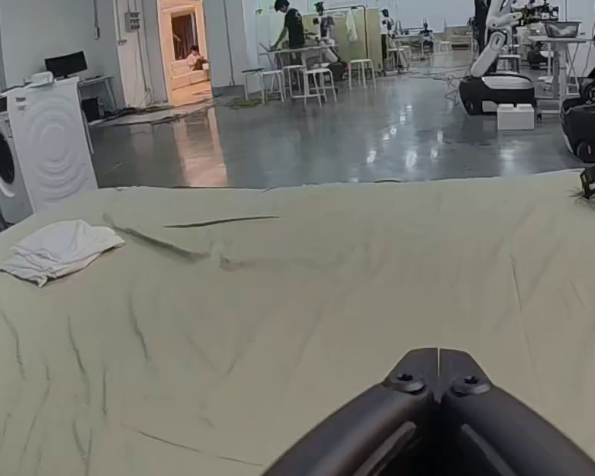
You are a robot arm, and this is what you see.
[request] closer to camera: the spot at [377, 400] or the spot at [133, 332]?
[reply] the spot at [377, 400]
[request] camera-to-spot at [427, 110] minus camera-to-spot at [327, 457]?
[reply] 4018 millimetres
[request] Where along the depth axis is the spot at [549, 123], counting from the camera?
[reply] 3018 millimetres
